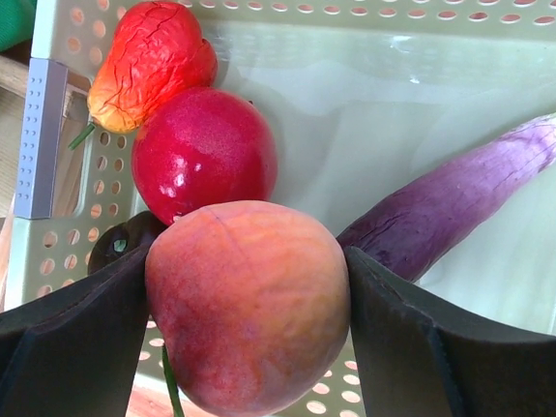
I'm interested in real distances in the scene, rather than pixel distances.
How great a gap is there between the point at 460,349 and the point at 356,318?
0.226 feet

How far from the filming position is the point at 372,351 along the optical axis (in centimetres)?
11.0

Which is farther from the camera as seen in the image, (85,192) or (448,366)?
(85,192)

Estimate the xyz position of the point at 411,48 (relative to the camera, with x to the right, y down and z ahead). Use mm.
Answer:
(77, -92, 218)

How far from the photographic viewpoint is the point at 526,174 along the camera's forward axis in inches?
7.28

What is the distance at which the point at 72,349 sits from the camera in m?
0.082

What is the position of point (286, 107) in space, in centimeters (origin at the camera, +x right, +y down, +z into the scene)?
(0.5, -6.3, 23.6)

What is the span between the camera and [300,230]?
0.121m

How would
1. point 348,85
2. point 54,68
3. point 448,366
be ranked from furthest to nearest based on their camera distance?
1. point 348,85
2. point 54,68
3. point 448,366

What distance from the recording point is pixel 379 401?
10.5cm

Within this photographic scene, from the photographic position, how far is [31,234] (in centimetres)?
18.5

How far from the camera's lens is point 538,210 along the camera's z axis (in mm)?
209

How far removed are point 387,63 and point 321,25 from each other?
1.79 inches

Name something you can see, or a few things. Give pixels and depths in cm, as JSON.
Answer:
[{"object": "plastic peach", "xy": [250, 364], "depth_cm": 10.5}, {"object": "long purple eggplant", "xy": [462, 204], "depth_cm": 18.2}, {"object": "round red fruit", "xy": [203, 151], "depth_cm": 17.3}]

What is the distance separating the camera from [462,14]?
0.624 ft

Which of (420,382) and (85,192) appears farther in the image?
(85,192)

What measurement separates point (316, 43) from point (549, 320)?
206mm

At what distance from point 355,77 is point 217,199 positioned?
116mm
